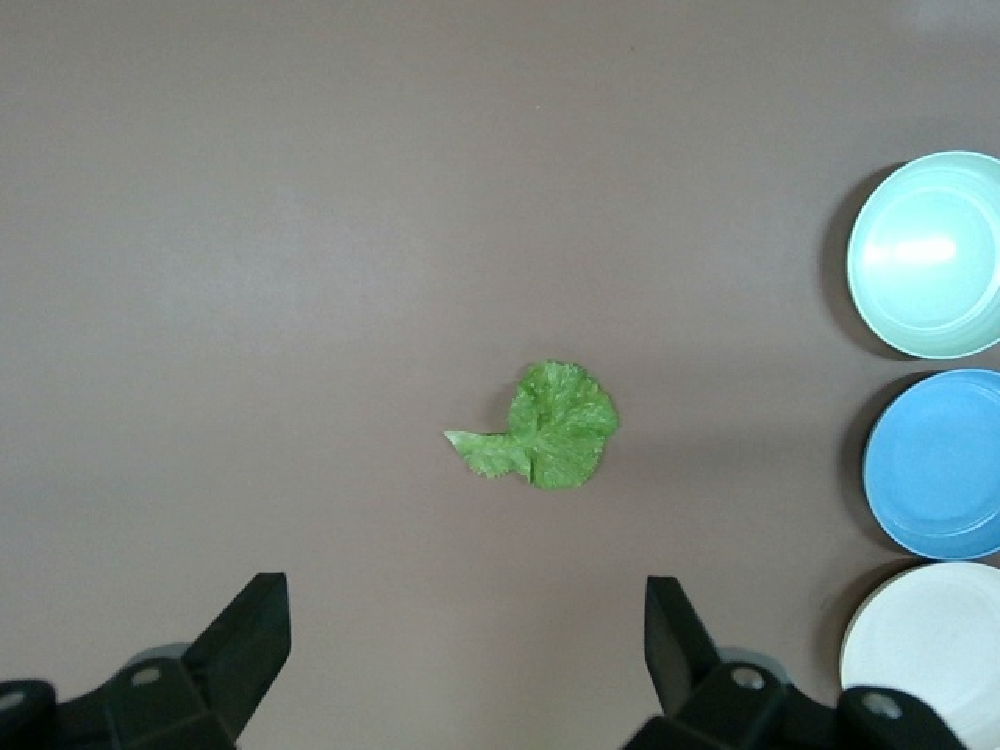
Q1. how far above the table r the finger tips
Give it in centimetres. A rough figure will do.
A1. 45

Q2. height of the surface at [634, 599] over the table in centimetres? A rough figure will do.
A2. 0

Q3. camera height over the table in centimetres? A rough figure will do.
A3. 61

